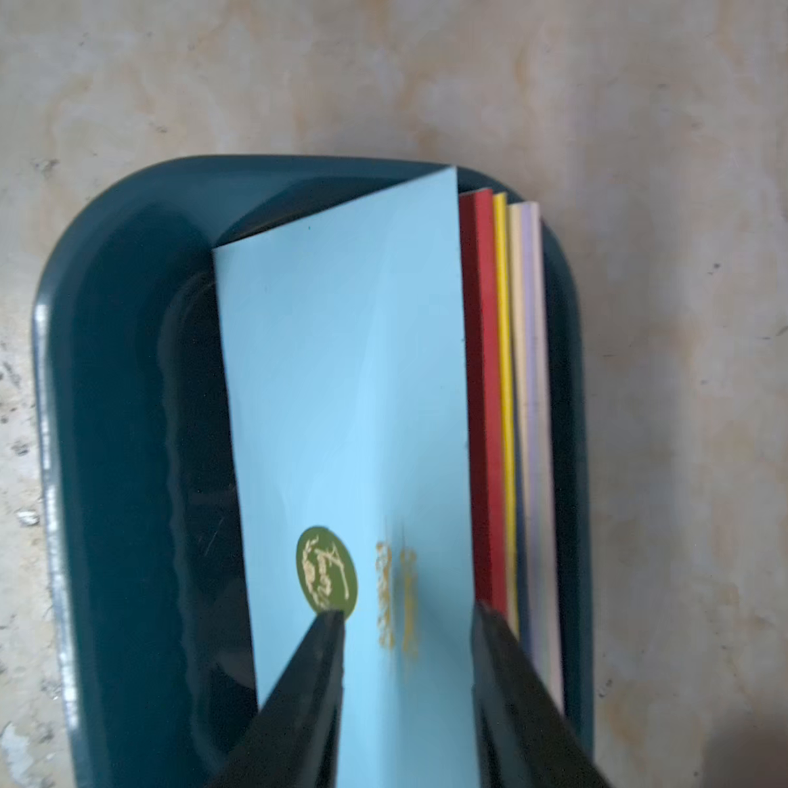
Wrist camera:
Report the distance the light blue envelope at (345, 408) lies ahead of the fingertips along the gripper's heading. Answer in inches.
1.6 inches
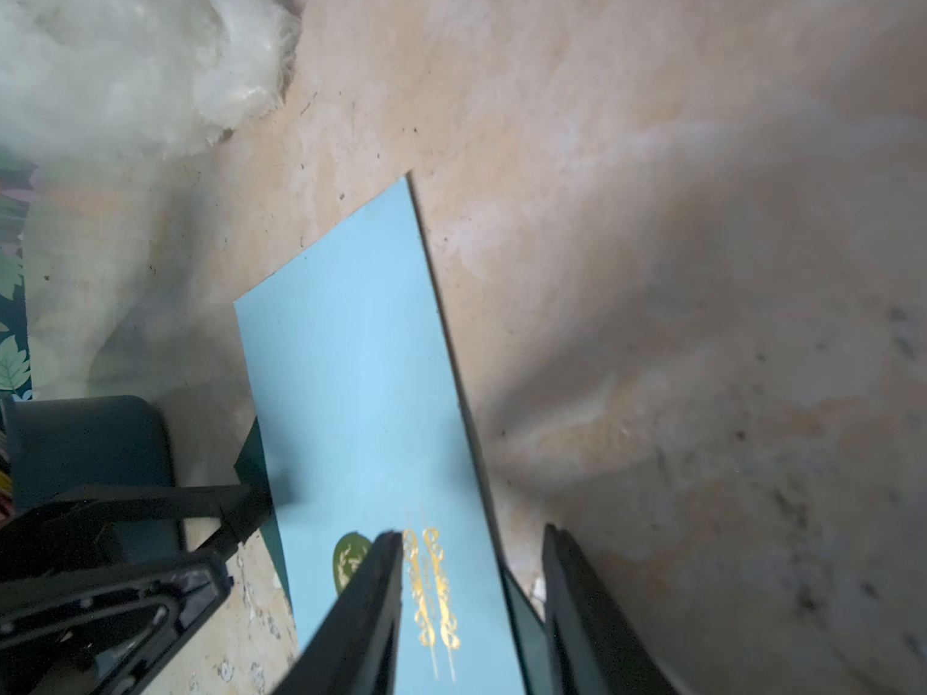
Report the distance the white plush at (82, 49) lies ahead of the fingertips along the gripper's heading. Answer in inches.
3.7 inches
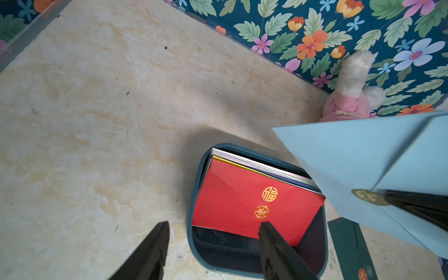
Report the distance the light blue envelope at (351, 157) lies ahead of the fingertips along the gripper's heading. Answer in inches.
1.6 inches
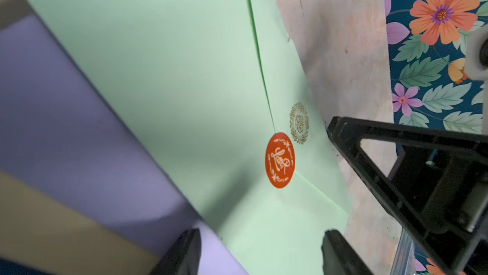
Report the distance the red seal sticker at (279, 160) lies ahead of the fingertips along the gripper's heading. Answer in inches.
2.2 inches
